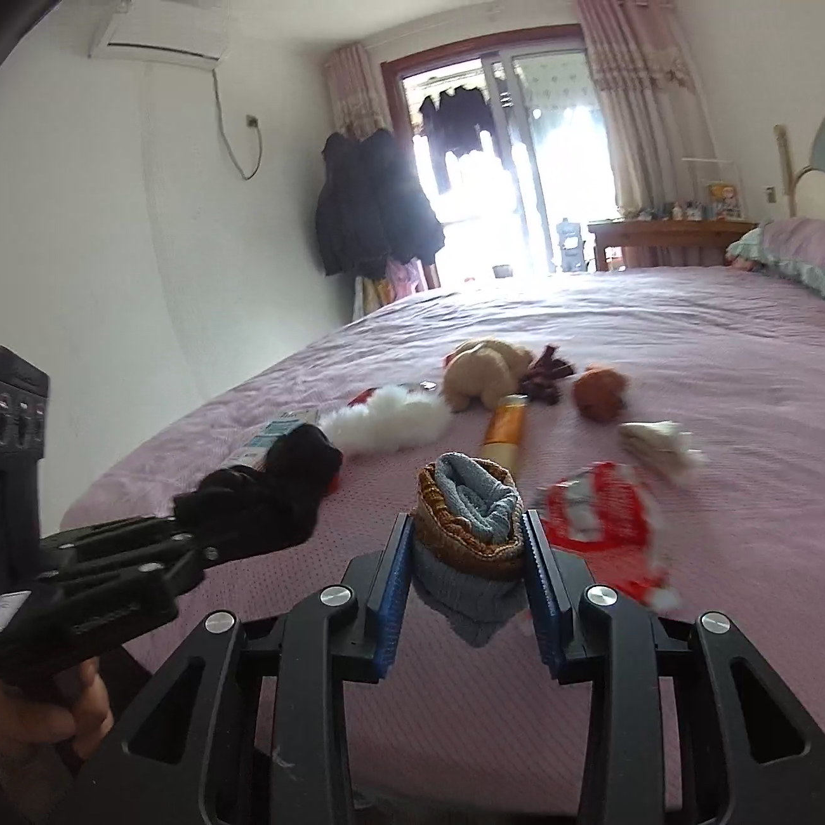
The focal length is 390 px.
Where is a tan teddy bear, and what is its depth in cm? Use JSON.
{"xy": [484, 370], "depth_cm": 38.1}
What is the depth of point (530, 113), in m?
2.09
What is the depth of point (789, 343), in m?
0.45
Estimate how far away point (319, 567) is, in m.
0.23
